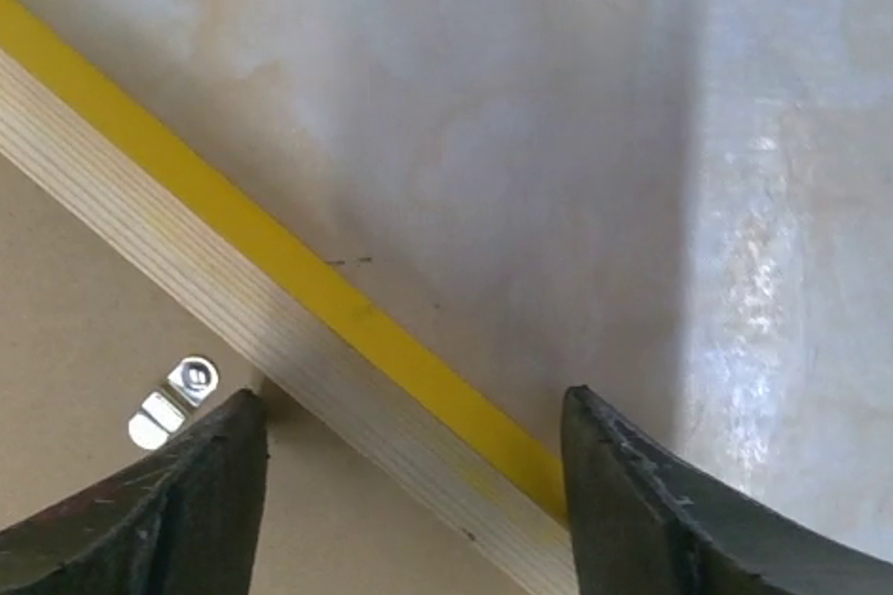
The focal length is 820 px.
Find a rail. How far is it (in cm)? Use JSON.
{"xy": [69, 156], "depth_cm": 13.8}
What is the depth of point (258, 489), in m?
0.136
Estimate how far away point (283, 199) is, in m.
0.148
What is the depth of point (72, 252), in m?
0.154
